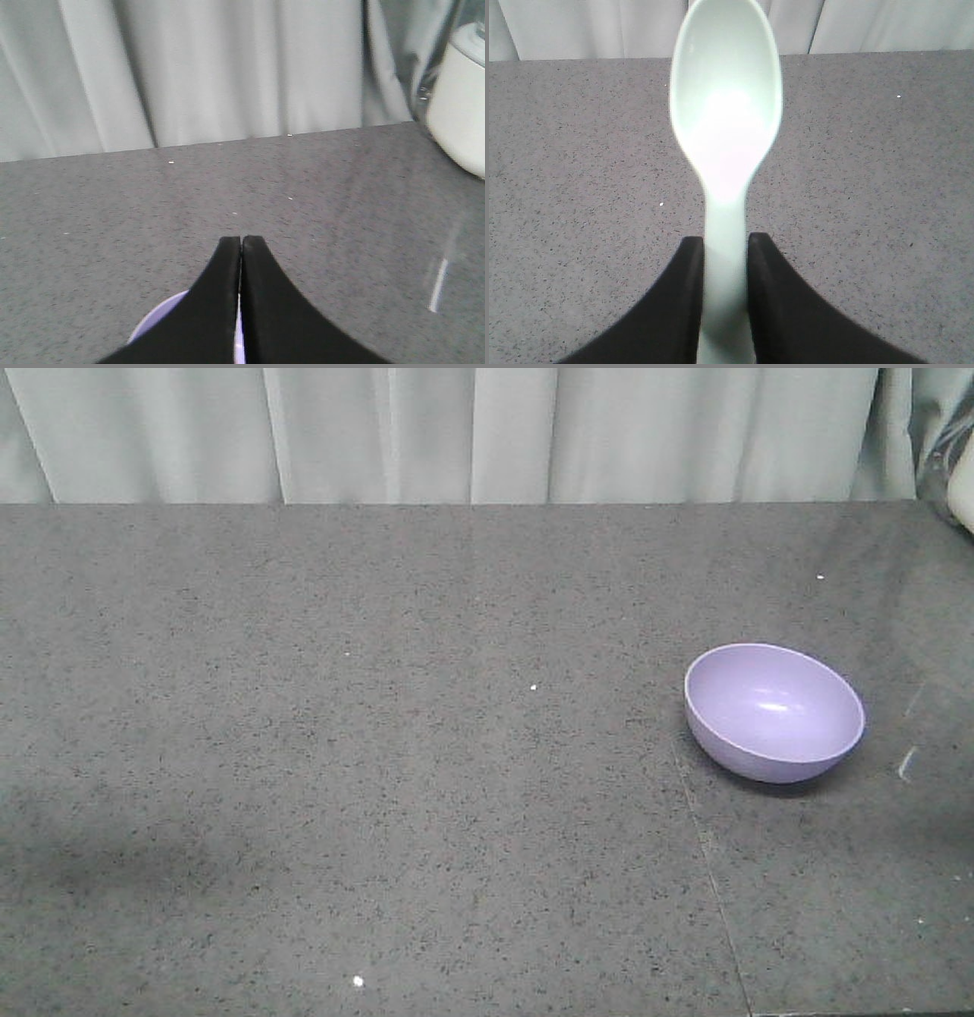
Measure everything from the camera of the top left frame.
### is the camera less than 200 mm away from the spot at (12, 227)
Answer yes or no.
no

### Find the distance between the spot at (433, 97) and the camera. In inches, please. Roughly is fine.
23 in

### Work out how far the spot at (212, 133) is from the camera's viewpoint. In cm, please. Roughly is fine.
69 cm

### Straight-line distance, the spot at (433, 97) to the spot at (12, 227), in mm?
667 mm

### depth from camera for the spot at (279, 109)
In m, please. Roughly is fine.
0.66 m

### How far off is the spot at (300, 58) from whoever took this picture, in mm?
615 mm

